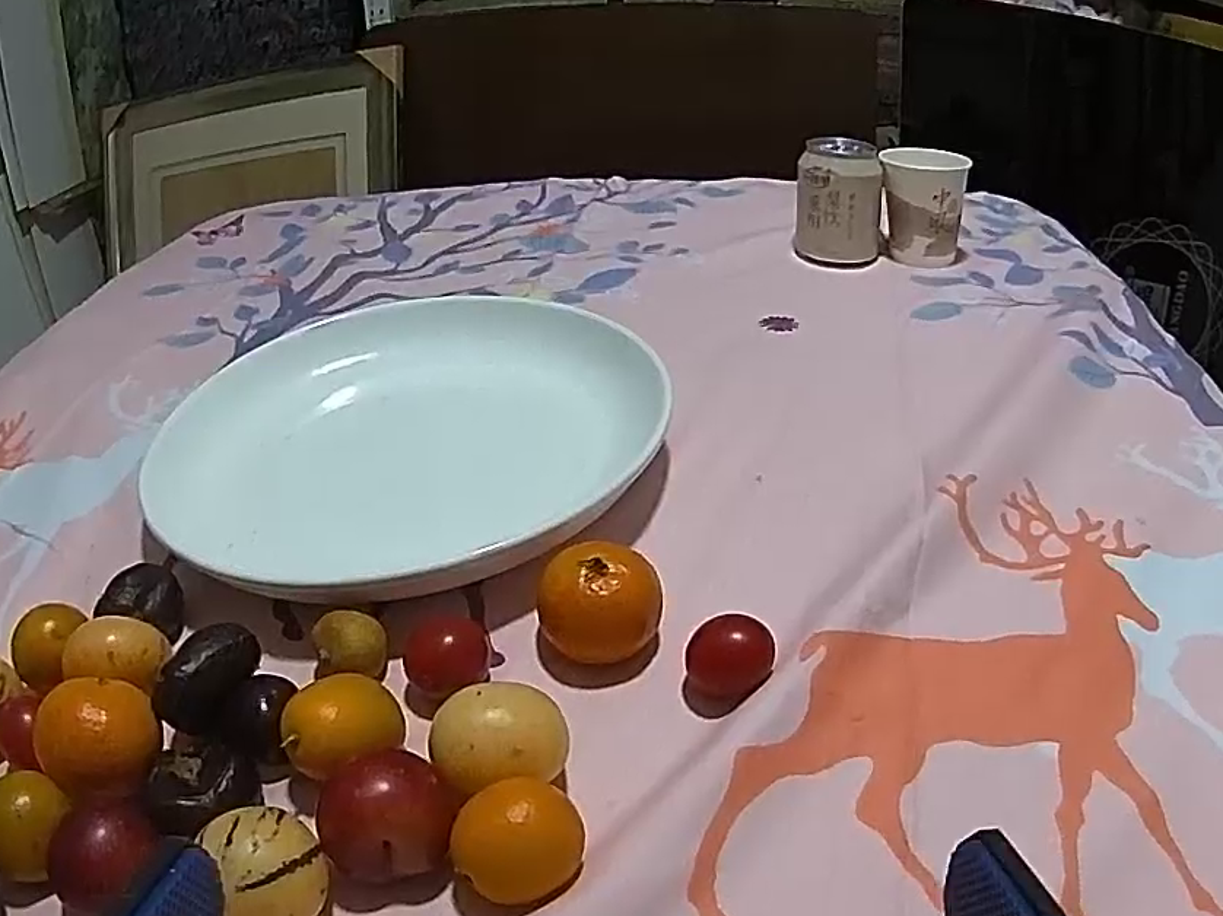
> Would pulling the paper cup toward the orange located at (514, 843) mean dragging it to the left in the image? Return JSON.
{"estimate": "yes"}
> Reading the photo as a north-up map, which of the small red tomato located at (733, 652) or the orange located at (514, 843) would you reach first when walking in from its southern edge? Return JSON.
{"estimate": "the orange"}
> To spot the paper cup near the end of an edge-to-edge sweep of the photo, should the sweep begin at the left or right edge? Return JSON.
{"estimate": "left"}
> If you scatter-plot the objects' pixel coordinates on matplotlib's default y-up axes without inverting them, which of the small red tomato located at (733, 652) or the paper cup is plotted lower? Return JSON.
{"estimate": "the paper cup"}
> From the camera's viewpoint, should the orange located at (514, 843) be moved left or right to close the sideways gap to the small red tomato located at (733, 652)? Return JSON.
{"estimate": "right"}
